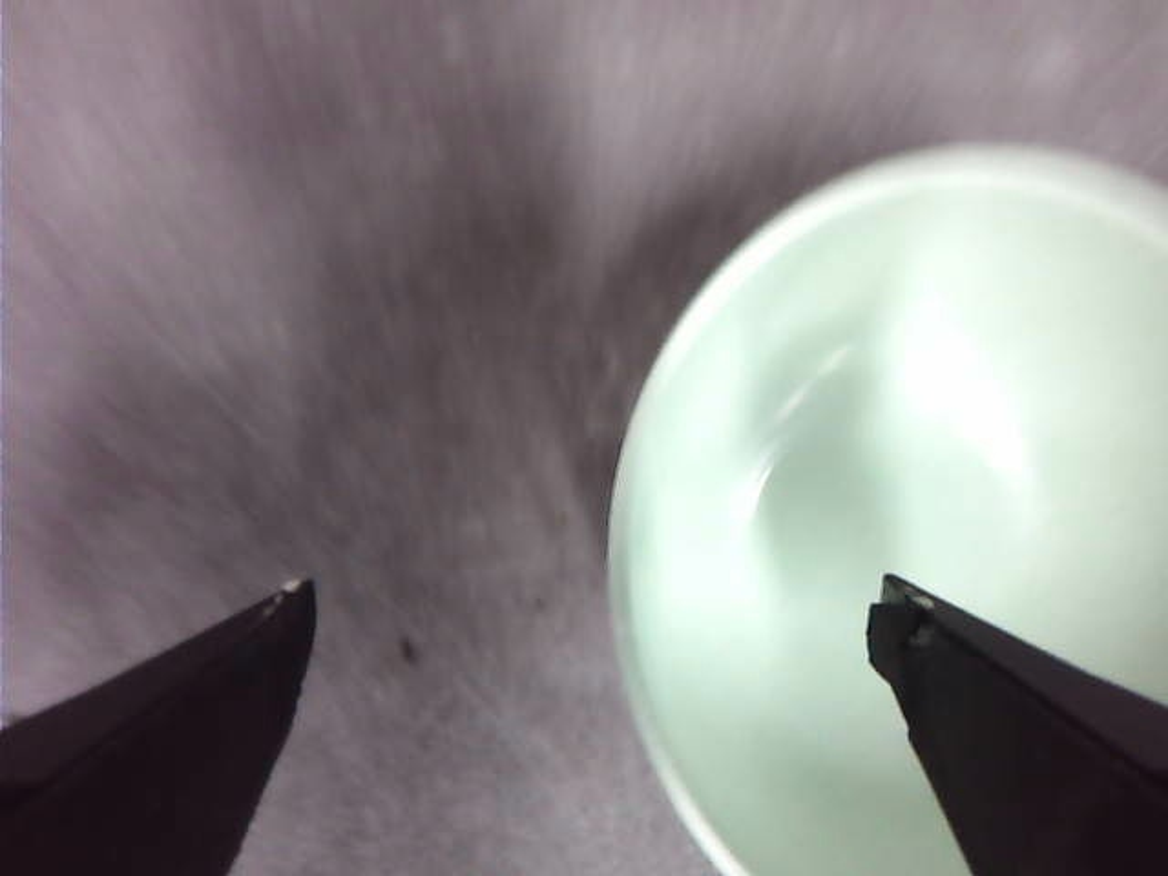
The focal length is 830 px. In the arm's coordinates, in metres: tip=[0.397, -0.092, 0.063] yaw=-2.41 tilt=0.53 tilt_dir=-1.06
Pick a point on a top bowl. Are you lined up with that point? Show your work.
Top bowl: pixel (915, 384)
Where the gripper would land: (567, 596)
Error right in the picture ≈ 0.080 m
Error up in the picture ≈ 0.048 m
Picture right, in the arm's axes = (cos(yaw), sin(yaw)) = (cos(-2.41), sin(-2.41)) = (-0.744, -0.668)
Picture up, in the arm's axes = (-sin(yaw), cos(yaw)) = (0.668, -0.744)
Move = error right × picture right + error up × picture up = 0.080 × (-0.744, -0.668) + 0.048 × (0.668, -0.744) = (-0.027, -0.089) m
Target = tip + move = (0.397, -0.092) + (-0.027, -0.089) = (0.370, -0.181) m
Length of the move = √((-0.027)² + (-0.089)²) = 0.093 m
Lined up (within 0.02 m)? 0.093 ≥ 0.02, so no
